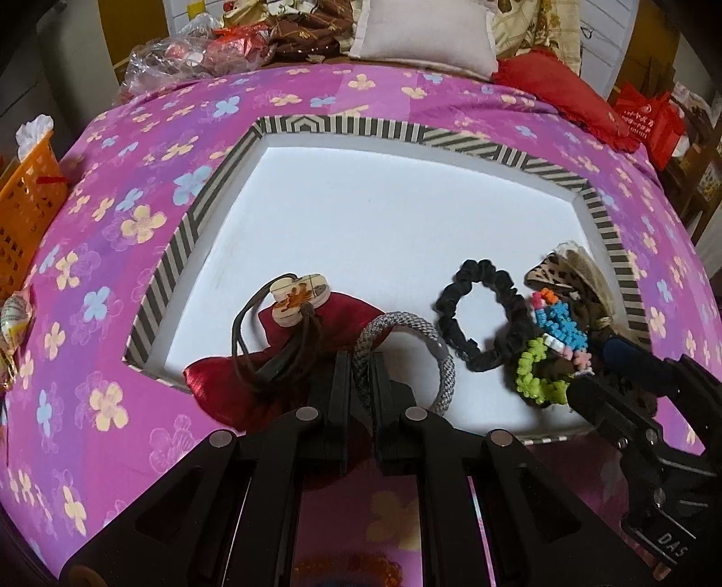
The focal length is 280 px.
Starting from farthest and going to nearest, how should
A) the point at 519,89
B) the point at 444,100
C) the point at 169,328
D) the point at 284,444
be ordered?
the point at 519,89 → the point at 444,100 → the point at 169,328 → the point at 284,444

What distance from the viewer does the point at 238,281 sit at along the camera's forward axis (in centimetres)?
16.6

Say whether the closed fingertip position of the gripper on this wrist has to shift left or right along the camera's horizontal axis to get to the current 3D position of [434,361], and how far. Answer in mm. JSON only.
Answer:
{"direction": "right", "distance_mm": 42}

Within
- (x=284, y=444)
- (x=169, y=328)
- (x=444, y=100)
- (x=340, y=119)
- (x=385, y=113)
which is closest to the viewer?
(x=284, y=444)

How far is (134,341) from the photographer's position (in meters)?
0.110

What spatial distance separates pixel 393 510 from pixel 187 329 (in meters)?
0.157

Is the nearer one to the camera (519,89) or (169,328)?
(169,328)

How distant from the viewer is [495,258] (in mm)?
181

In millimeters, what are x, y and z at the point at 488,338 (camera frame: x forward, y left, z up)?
(153, -79, -26)

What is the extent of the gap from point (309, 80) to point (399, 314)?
1.386ft

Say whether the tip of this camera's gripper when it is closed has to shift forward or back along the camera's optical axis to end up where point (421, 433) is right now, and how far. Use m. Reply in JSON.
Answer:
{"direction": "back", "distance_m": 0.060}

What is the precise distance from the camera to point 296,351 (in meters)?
0.111

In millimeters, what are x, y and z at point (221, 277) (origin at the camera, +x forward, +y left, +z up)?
(167, 89, 12)

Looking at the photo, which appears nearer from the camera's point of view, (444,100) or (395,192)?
(395,192)

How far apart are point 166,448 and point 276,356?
0.103 metres

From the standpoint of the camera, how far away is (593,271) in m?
0.139

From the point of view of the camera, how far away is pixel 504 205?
208 mm

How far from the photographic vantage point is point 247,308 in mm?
154

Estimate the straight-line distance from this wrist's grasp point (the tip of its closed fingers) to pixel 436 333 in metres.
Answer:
0.046

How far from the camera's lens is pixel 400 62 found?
51.5 centimetres

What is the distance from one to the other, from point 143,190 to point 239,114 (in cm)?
16.2

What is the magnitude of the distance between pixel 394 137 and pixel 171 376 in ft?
0.814

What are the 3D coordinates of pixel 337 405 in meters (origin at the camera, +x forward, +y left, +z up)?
(0.083, 0.006, -0.035)

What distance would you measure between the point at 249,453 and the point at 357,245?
0.143 meters

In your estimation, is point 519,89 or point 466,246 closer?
point 466,246

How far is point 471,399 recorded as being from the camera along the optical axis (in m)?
0.135

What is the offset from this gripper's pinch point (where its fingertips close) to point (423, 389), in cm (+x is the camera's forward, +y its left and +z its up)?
(0.8, -3.5, -1.5)
